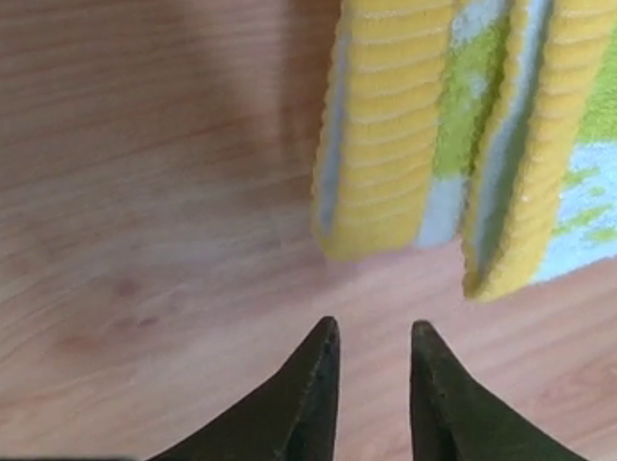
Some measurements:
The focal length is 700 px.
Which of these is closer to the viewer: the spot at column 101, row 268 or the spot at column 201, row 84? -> spot at column 201, row 84
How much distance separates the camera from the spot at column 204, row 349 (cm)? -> 17
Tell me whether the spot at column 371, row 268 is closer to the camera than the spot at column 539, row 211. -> No.
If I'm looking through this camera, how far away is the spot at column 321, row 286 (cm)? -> 16
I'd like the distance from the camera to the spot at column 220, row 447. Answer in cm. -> 8
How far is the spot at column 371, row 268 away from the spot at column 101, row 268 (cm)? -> 6
